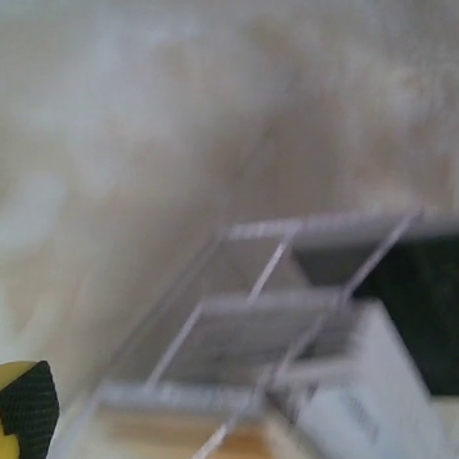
Prompt: If one sentence says the black card at (436, 303) is not left of centre and another says the black card at (436, 303) is not right of centre, which sentence is wrong, the first or the second?
Response: the second

Prompt: Which side of the photo, bottom or top, should a crop start from so that the white card at (363, 388) disappears before the black card at (436, 303)?
Response: bottom

Prompt: If the arm on the image's left takes whichever of the two is further left, which does it take, the black card at (436, 303) or the white card at (363, 388)?
Response: the white card

